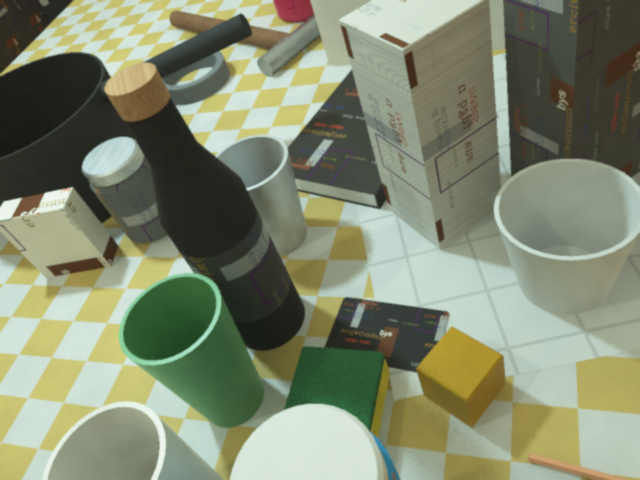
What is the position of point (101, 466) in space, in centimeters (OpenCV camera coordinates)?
(-12.6, 13.1, 33.4)

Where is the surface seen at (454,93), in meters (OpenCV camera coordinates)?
(0.090, -0.098, 0.386)

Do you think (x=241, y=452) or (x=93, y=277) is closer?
(x=241, y=452)

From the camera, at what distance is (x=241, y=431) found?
414mm

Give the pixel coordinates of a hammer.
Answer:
[260,38]

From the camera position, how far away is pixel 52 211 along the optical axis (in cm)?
51.7

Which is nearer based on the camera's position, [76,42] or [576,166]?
[576,166]

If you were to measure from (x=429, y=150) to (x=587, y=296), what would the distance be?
0.143 meters

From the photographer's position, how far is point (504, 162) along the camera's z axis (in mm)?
522

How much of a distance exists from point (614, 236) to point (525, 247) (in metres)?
0.086

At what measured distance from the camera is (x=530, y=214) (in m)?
0.422

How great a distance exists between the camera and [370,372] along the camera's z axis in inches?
15.20

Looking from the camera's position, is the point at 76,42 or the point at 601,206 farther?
the point at 76,42

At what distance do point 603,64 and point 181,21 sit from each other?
26.89 inches

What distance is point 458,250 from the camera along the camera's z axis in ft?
1.540

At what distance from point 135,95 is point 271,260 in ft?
0.497

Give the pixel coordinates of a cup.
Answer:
(568, 226)

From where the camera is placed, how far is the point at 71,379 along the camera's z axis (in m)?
0.489

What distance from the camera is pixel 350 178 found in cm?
53.5
